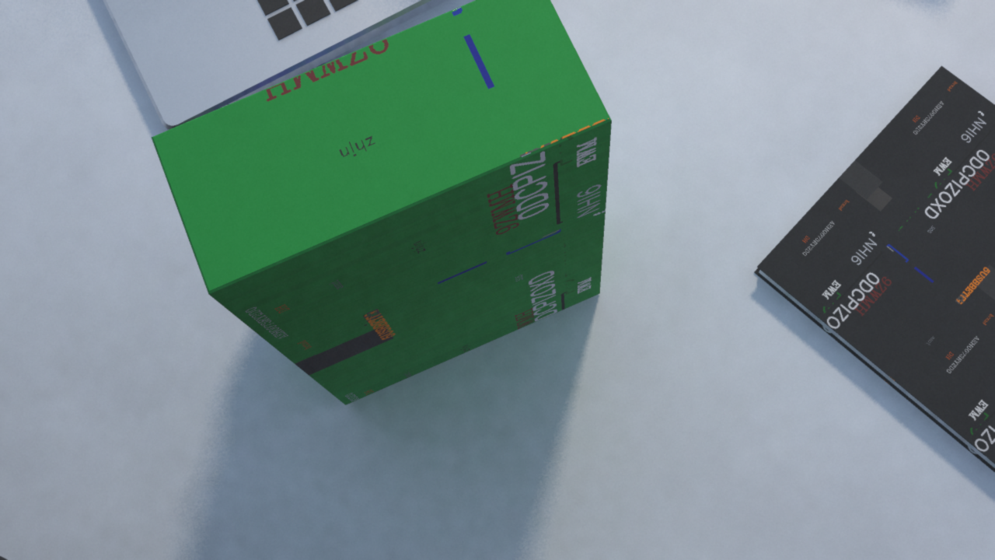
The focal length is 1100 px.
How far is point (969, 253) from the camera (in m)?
0.589
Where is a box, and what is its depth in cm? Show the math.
Position in the image: (403, 195)
Edge pixels: (207, 288), (610, 118)
Apparent size = sqrt((610 - 207)**2 + (288 - 118)**2) = 437 px
Real size ~ 15.2 cm
Distance = focal length * real size / apparent size = 1100 * 15.2 / 437 = 38.3 cm
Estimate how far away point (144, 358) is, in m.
0.618
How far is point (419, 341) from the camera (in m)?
0.544
